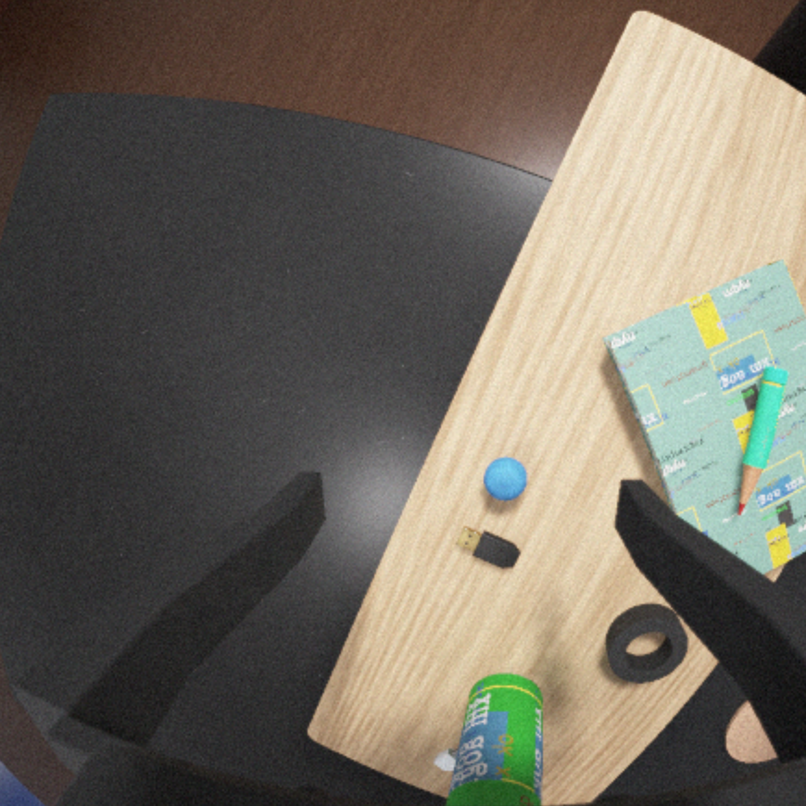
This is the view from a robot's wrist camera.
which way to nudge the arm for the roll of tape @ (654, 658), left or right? right
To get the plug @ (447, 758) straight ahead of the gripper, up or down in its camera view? down
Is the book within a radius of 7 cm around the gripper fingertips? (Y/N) N
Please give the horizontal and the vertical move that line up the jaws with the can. right by 1.8 cm / down by 16.8 cm
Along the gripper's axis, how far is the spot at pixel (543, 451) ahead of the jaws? roughly 11.3 cm
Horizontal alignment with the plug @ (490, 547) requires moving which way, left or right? right
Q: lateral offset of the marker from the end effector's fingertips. right by 15.7 cm
